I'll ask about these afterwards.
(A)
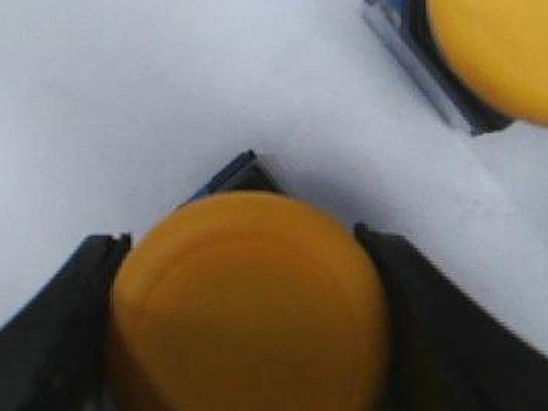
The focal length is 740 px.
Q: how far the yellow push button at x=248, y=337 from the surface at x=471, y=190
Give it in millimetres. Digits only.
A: 88
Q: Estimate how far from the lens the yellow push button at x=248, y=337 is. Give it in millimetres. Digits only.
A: 98
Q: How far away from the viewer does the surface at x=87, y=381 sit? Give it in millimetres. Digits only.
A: 93
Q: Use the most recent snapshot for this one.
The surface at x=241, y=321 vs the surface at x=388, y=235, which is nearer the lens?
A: surface at x=241, y=321
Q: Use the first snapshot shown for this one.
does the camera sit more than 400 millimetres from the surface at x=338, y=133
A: no
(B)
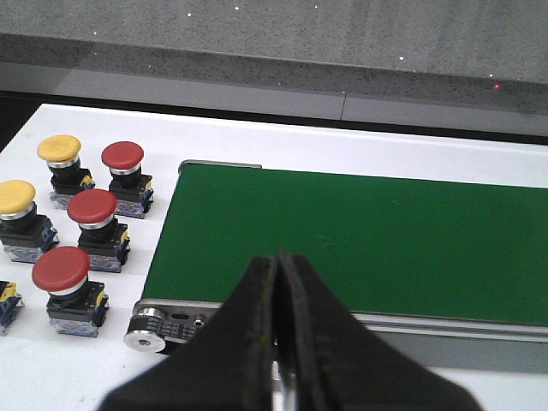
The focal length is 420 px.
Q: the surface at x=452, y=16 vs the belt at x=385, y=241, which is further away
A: surface at x=452, y=16
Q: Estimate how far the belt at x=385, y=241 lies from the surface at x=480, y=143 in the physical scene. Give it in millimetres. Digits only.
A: 317
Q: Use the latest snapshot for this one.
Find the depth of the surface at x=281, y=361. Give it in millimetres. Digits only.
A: 110
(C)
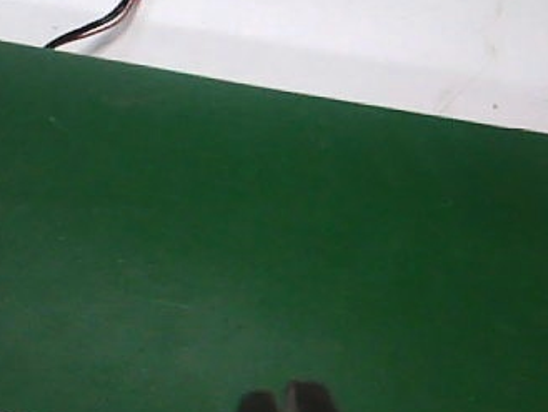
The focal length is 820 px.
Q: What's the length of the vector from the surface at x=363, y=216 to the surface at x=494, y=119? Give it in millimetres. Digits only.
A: 129
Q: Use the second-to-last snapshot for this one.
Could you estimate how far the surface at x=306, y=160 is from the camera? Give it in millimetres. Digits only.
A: 527
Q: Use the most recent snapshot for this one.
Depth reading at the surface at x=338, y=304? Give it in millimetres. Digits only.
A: 290
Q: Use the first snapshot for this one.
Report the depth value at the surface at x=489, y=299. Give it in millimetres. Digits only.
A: 172
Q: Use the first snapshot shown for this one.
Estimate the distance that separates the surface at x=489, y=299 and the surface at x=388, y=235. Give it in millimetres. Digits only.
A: 59
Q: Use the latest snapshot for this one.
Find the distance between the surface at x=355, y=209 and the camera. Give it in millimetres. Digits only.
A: 306
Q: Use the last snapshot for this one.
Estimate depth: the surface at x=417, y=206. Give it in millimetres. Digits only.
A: 305
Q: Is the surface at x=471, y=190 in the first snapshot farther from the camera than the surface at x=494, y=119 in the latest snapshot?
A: no
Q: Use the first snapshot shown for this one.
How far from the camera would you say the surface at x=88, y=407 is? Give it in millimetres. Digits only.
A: 94
